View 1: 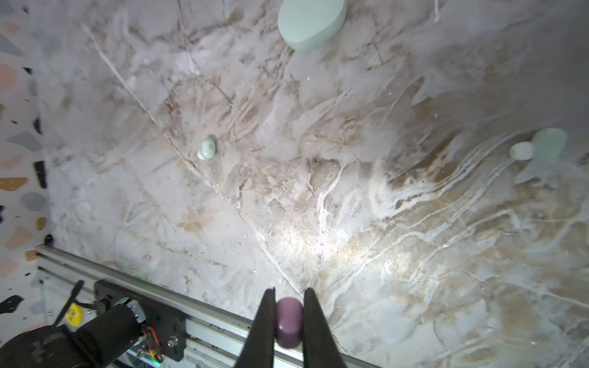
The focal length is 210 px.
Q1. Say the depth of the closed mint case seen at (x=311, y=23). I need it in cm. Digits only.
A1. 17.5

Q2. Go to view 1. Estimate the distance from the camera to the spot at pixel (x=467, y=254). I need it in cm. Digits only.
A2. 17.2

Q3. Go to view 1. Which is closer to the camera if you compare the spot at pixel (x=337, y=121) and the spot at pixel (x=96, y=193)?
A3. spot at pixel (x=337, y=121)

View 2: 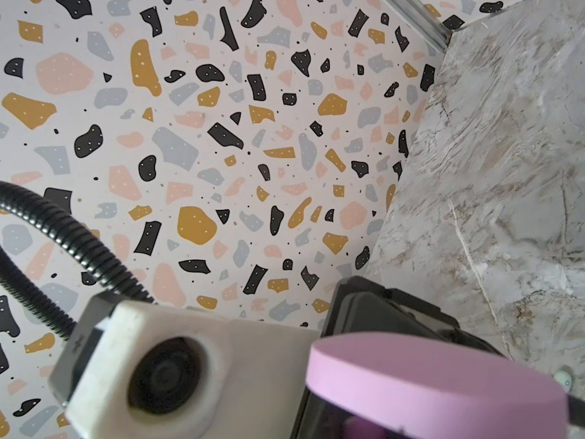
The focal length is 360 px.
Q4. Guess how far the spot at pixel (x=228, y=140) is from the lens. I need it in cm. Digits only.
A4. 65.3

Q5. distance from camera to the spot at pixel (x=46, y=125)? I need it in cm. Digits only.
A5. 57.9

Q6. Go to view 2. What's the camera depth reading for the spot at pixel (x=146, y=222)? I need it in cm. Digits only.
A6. 62.9

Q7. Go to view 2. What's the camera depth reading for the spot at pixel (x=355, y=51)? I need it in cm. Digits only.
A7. 70.4

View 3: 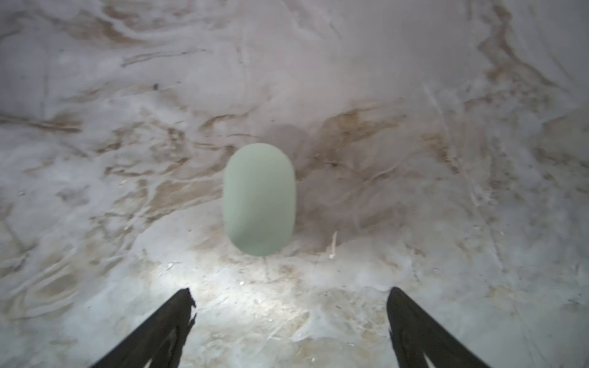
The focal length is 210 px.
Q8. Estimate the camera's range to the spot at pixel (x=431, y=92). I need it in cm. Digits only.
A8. 13.9

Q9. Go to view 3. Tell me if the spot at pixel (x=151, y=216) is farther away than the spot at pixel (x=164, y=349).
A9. Yes

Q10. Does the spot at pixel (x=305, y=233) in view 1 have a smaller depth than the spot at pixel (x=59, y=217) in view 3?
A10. No

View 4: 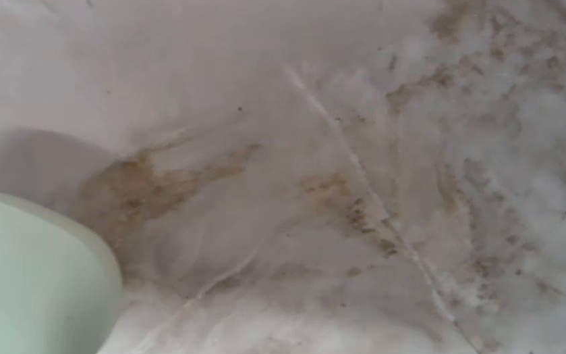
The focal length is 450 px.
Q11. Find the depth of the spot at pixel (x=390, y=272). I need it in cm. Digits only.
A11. 14.5

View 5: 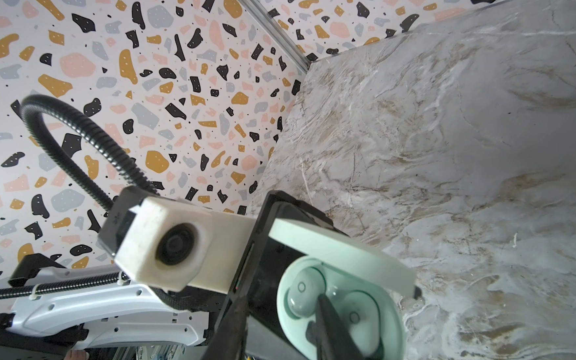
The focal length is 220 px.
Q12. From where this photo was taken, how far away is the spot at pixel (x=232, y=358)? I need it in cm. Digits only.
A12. 6.4

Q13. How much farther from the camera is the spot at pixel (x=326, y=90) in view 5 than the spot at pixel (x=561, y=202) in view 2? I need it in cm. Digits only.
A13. 32.3

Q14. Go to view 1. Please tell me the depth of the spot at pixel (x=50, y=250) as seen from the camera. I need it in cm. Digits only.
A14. 42.1

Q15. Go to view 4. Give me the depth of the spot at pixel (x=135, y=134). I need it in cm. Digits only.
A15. 13.3

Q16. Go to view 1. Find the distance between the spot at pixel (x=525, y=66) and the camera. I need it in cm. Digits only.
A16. 14.9

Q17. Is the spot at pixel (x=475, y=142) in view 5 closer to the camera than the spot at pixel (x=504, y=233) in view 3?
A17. No

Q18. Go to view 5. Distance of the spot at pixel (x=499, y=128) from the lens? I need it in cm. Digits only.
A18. 34.7

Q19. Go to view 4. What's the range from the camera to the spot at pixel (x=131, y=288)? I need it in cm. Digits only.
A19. 13.3

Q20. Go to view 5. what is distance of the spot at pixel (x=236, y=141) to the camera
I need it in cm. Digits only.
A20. 76.5

